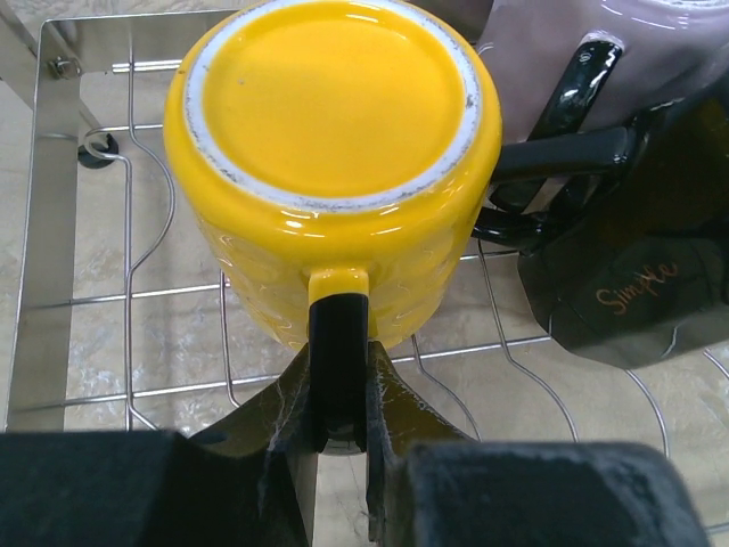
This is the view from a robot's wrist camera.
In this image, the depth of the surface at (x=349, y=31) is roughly 4 inches.
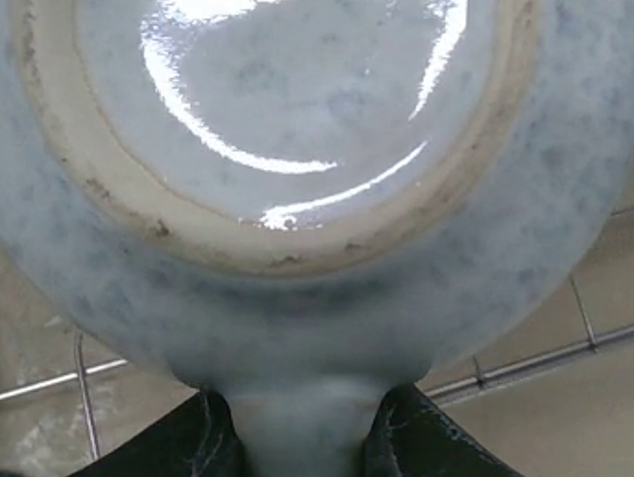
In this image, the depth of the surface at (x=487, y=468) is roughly 3 inches.
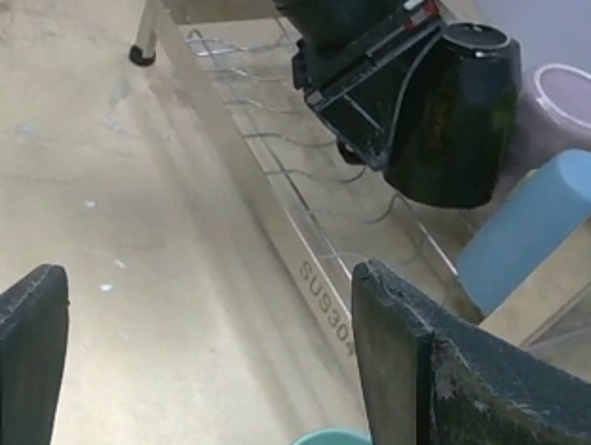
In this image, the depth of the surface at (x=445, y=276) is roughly 23 inches.
